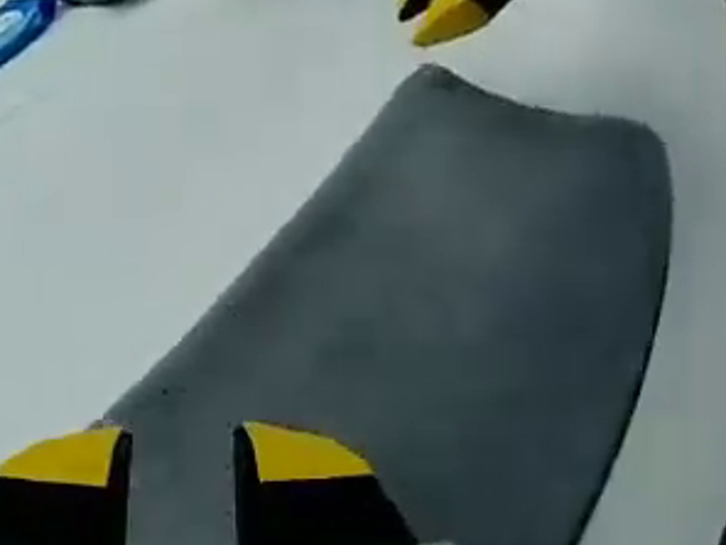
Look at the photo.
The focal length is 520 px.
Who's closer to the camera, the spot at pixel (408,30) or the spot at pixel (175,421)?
The spot at pixel (175,421)
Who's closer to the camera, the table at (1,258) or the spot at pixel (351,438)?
The spot at pixel (351,438)
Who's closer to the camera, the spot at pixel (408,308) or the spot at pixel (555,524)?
The spot at pixel (555,524)
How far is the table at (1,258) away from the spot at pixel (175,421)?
16.6 cm
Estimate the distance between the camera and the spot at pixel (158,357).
22.1 cm
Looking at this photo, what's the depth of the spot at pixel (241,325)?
22.4 cm
